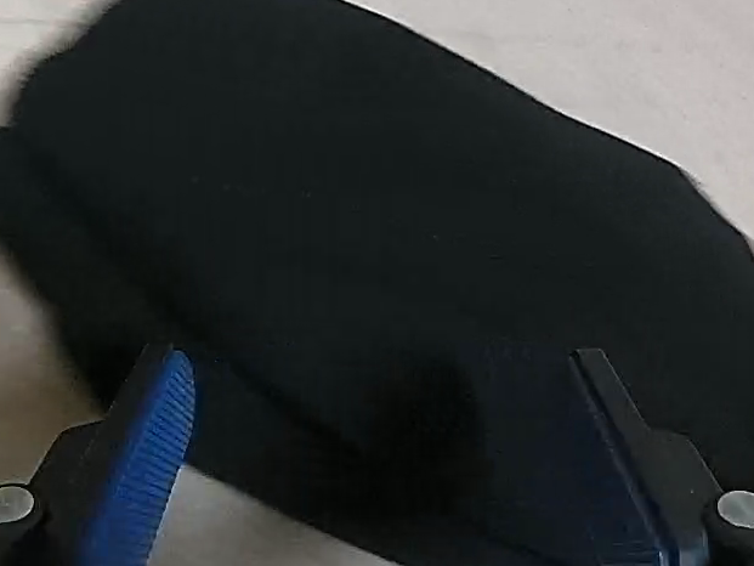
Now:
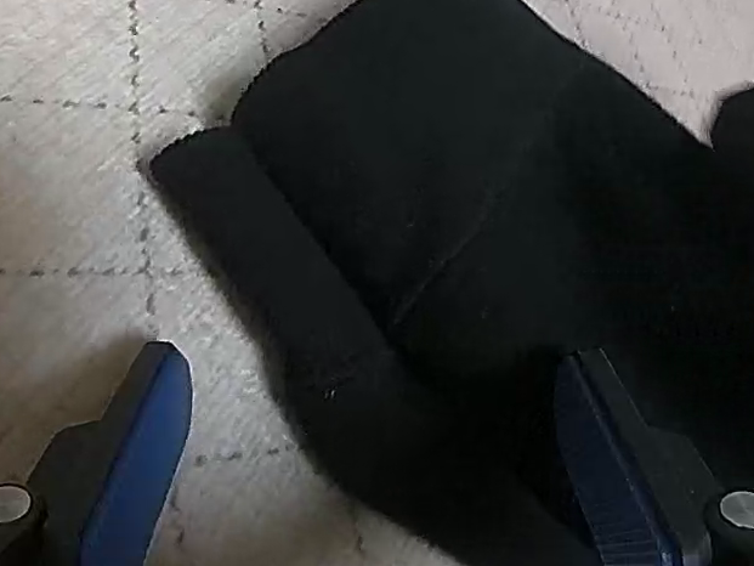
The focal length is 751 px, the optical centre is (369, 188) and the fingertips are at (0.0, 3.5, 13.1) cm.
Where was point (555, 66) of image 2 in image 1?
[335, 30]
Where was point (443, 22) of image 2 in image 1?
[212, 6]
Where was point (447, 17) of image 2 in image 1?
[216, 1]
